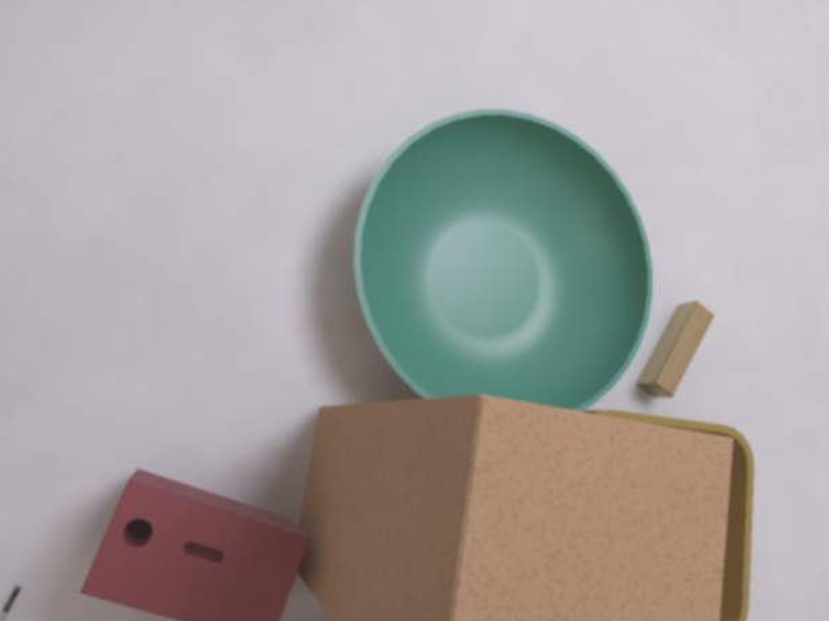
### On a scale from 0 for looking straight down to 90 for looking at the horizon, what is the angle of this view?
19°

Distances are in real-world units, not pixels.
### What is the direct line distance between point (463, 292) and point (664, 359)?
12.0 cm

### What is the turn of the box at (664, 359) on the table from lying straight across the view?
57°

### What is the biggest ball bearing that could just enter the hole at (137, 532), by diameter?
1.0 cm

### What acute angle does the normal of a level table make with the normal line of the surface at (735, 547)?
90°

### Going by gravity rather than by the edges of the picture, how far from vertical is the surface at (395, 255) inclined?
60°

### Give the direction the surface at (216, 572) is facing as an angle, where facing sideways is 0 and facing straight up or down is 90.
90°

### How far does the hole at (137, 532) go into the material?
1.9 cm

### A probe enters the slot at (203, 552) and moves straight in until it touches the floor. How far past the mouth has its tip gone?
0.5 cm

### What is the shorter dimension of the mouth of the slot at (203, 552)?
0.5 cm

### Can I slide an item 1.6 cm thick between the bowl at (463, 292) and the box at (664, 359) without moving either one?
Yes

